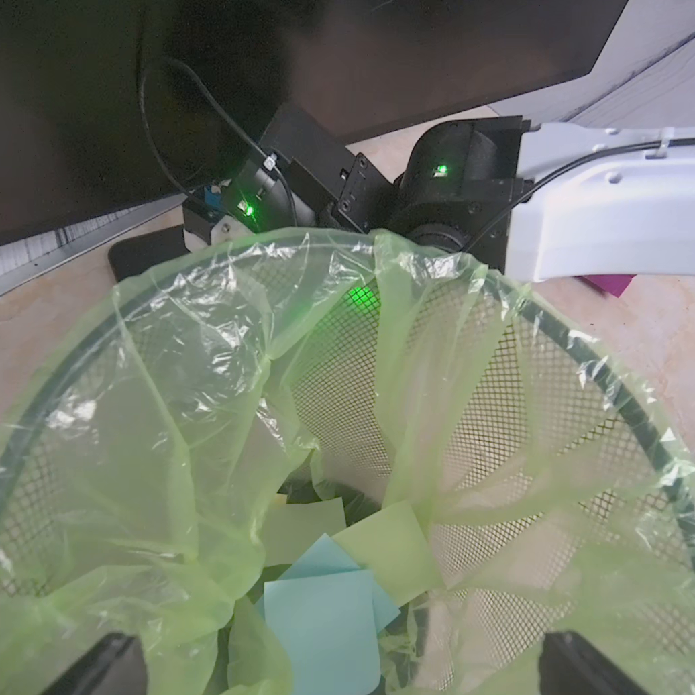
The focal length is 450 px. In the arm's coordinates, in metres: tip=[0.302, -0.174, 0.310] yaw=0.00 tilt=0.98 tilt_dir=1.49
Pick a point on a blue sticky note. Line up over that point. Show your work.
Blue sticky note: pixel (319, 618)
Where the gripper would land: (277, 641)
Error right in the image ≈ 0.023 m
Error up in the image ≈ 0.011 m
Image right, in the arm's axes = (cos(yaw), sin(yaw)) = (cos(0.00), sin(0.00)) = (1.000, 0.000)
Image up, in the arm's axes = (-sin(yaw), cos(yaw)) = (0.000, 1.000)
Move = error right × image right + error up × image up = 0.023 × (1.000, 0.000) + 0.011 × (0.000, 1.000) = (0.023, 0.011) m
Target = tip + move = (0.302, -0.174) + (0.023, 0.011) = (0.325, -0.163) m
Distance to move = √(0.023² + 0.011²) = 0.025 m
Already lined up (within 0.02 m)? 0.025 ≥ 0.02, so no
